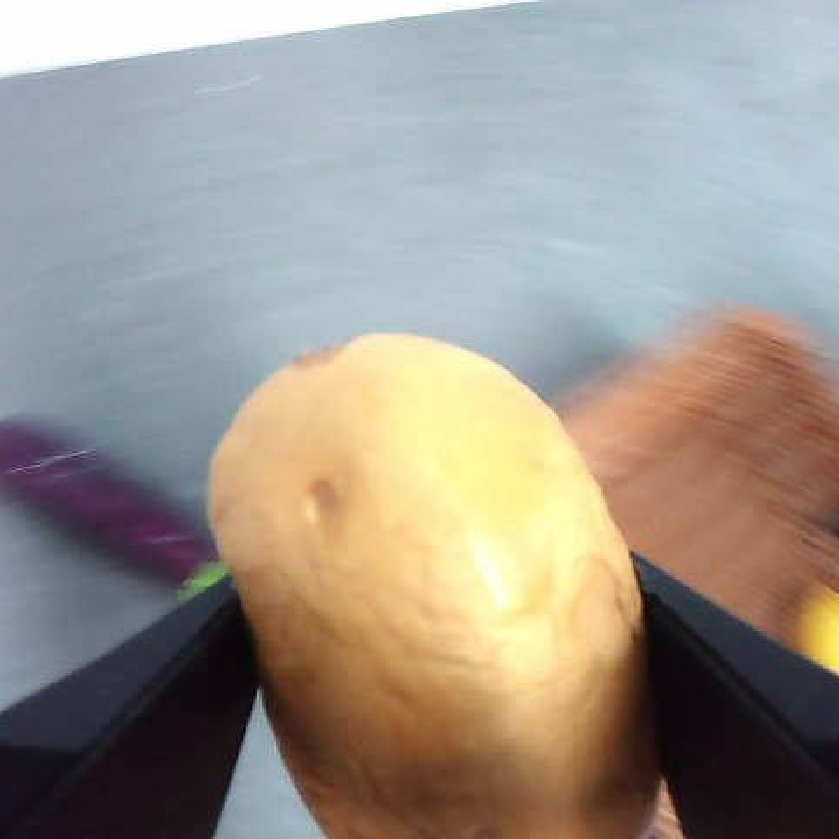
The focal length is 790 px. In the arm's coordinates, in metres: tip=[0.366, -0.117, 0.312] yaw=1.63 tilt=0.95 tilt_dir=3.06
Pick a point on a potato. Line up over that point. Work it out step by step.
Potato: pixel (425, 554)
Going straight down, the gripper lands at: (444, 581)
Gap right in the image ≈ -0.010 m
Gap up in the image ≈ -0.014 m, after correcting for the viewing angle (in raw pixels, the point is above the landing spot)
Image right, in the arm's axes = (cos(yaw), sin(yaw)) = (cos(1.63), sin(1.63)) = (-0.059, 0.998)
Image up, in the arm's axes = (-sin(yaw), cos(yaw)) = (-0.998, -0.059)
Move = gap right × image right + gap up × image up = -0.010 × (-0.059, 0.998) + (-0.014) × (-0.998, -0.059) = (0.015, -0.009) m
Target = tip + move = (0.366, -0.117) + (0.015, -0.009) = (0.381, -0.126) m
Distance to move = √(0.015² + (-0.009)²) = 0.017 m
Already lined up (within 0.02 m)? 0.017 < 0.02, so yes
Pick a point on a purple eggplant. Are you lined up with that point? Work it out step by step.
Purple eggplant: pixel (37, 464)
Going straight down, the gripper lands at: (444, 581)
Gap right in the image ≈ -0.158 m
Gap up in the image ≈ 0.151 m
Image right, in the arm's axes = (cos(yaw), sin(yaw)) = (cos(1.63), sin(1.63)) = (-0.059, 0.998)
Image up, in the arm's axes = (-sin(yaw), cos(yaw)) = (-0.998, -0.059)
Move = gap right × image right + gap up × image up = -0.158 × (-0.059, 0.998) + 0.151 × (-0.998, -0.059) = (-0.141, -0.167) m
Target = tip + move = (0.366, -0.117) + (-0.141, -0.167) = (0.225, -0.284) m
Distance to move = √((-0.141)² + (-0.167)²) = 0.219 m
Lined up (within 0.02 m)? 0.219 ≥ 0.02, so no
